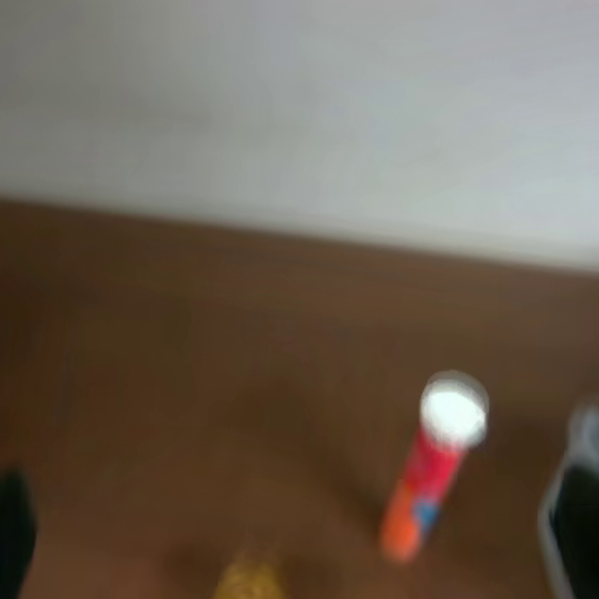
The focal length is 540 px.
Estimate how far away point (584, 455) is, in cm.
31.8
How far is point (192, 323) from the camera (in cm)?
51.7
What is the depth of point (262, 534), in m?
0.361
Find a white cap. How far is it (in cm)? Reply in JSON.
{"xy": [455, 405], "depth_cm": 27.9}
